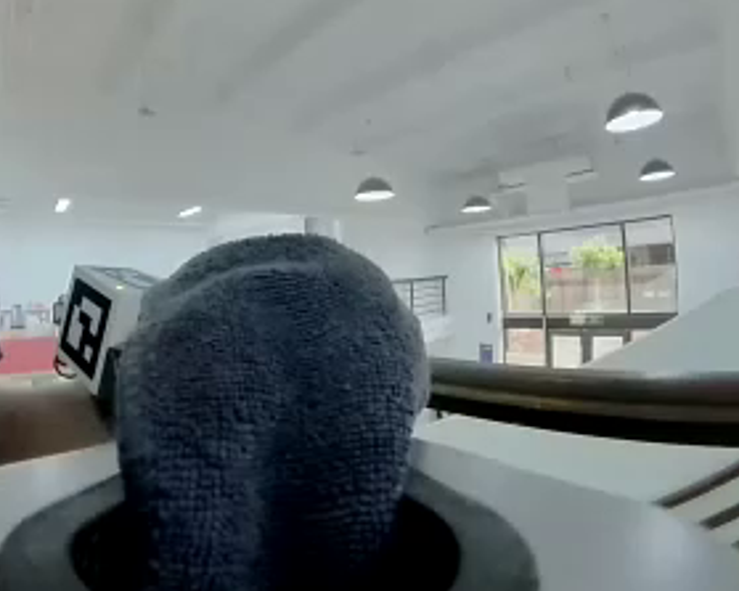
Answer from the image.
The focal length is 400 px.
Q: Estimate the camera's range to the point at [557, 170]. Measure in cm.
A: 599.1 cm.
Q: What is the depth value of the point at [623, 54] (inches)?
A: 152.6 in.
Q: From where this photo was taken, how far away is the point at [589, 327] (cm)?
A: 741.5 cm.
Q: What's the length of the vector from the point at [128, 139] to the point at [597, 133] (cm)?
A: 699.5 cm.
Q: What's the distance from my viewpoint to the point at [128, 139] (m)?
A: 4.369 m.
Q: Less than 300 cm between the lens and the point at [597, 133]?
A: No.
